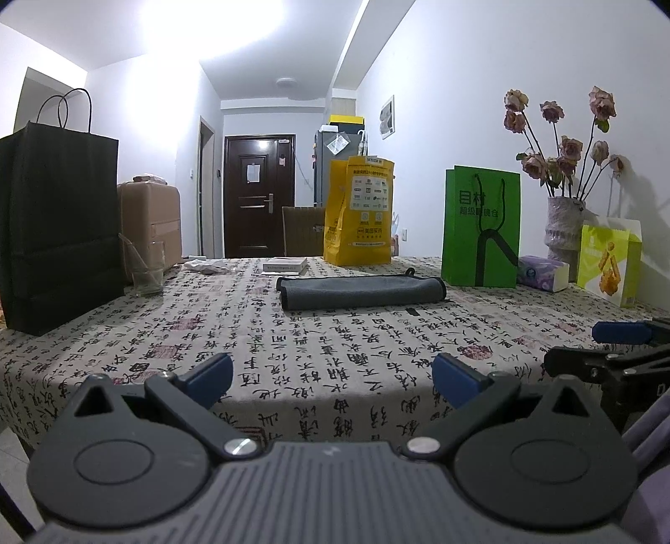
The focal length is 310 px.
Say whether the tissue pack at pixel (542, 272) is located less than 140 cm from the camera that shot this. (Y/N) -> Y
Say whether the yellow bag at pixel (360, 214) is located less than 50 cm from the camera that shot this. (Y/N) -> N
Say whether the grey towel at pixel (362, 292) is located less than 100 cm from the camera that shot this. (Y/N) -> Y
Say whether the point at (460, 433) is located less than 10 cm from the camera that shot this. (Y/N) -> Y
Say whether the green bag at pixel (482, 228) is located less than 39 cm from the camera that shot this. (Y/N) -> N
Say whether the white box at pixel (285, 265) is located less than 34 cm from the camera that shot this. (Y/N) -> N
